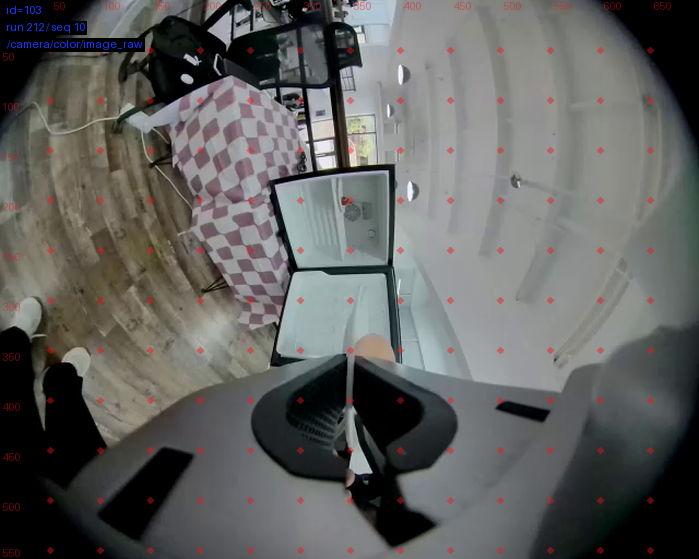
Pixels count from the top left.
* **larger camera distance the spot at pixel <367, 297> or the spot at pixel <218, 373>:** the spot at pixel <218, 373>
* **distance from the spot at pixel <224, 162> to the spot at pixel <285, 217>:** 0.30 m
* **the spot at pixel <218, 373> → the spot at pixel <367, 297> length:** 1.30 m
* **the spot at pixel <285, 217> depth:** 0.62 m
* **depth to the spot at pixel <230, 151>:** 0.38 m
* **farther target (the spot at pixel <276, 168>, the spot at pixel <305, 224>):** the spot at pixel <305, 224>
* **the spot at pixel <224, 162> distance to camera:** 0.41 m
